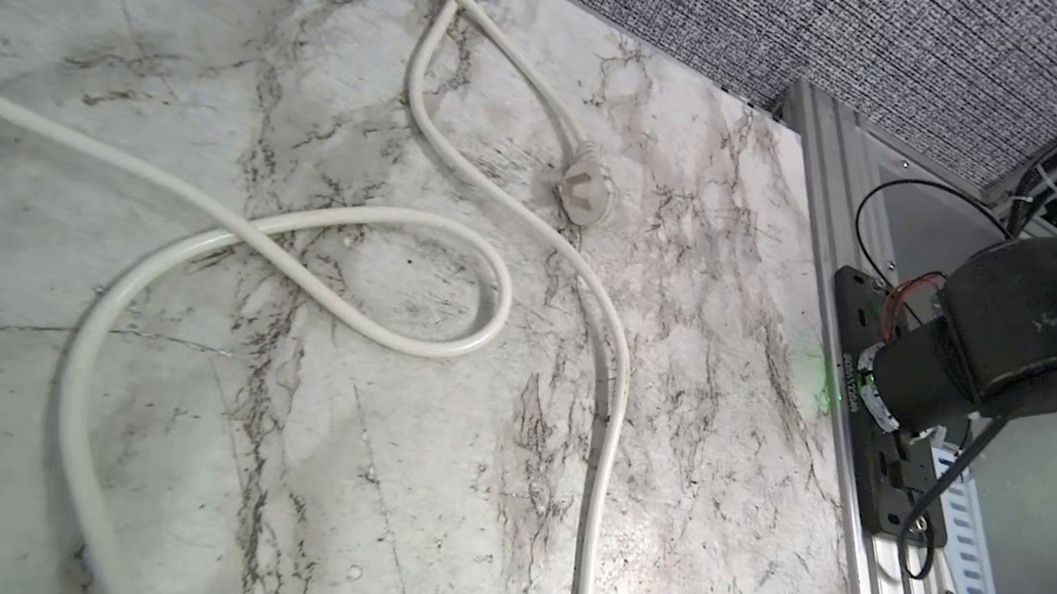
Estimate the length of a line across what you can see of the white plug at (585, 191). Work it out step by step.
Real span ≈ 3.6 cm
Edges: (571, 164), (601, 220)
Apparent span = √((601 − 571)² + (220 − 164)²) = 64 px
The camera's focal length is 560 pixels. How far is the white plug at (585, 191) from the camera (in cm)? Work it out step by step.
Depth = focal length × real span ÷ apparent span = 560 × 3.6 ÷ 64 = 31.5 cm
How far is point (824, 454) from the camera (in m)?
0.370
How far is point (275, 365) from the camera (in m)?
0.234
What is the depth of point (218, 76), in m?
0.270
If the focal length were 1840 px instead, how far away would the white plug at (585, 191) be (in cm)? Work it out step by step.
Depth = focal length × real span ÷ apparent span = 1840 × 3.6 ÷ 64 = 103.5 cm
